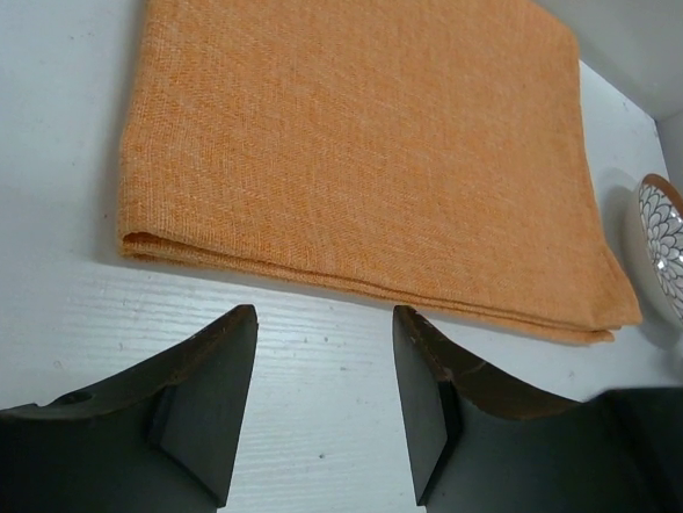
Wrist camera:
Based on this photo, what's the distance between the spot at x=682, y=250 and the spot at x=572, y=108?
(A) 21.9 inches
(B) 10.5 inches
(B) 10.5 inches

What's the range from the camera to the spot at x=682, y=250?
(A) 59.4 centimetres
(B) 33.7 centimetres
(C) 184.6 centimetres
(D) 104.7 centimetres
(A) 59.4 centimetres

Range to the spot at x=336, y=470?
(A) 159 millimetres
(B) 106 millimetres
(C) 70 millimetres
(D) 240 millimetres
(D) 240 millimetres

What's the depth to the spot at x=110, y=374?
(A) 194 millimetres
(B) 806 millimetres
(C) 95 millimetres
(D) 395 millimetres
(A) 194 millimetres

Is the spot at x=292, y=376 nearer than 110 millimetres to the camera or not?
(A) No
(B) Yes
(A) No

